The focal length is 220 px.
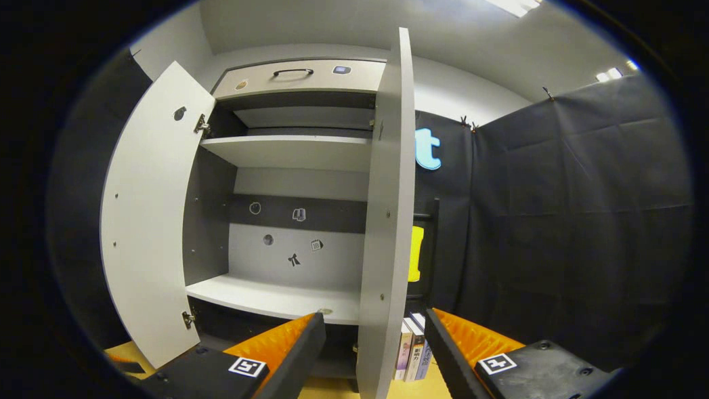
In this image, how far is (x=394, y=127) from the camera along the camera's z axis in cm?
23.5

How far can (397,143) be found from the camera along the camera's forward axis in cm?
21.4

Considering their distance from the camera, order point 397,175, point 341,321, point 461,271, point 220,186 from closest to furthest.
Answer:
point 397,175 < point 341,321 < point 220,186 < point 461,271

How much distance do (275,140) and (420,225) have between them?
2.751ft

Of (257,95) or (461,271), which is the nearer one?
(257,95)

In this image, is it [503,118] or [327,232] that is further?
[503,118]

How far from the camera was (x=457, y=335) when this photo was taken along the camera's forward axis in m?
0.088

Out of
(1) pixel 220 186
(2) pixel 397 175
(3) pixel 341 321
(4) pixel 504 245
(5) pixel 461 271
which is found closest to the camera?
(2) pixel 397 175

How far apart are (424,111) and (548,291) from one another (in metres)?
1.299

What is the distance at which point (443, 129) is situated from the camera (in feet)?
3.850

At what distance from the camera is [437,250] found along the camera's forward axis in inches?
41.03

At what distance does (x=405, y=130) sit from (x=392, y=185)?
0.066m

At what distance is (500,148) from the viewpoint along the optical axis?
94.8 cm

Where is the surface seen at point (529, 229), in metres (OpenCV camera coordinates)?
(0.761, 0.133, 0.713)

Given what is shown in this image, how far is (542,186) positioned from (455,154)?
55.9 cm

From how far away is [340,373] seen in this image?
398 millimetres

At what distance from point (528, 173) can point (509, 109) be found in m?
1.381

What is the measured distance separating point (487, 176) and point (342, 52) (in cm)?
160.5

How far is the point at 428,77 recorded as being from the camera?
1.446 meters

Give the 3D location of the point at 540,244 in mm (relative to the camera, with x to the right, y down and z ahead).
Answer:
(772, 193, 640)

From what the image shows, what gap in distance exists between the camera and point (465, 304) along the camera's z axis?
0.945 metres

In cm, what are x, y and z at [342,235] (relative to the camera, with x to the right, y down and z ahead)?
(-4.2, 13.9, 73.2)
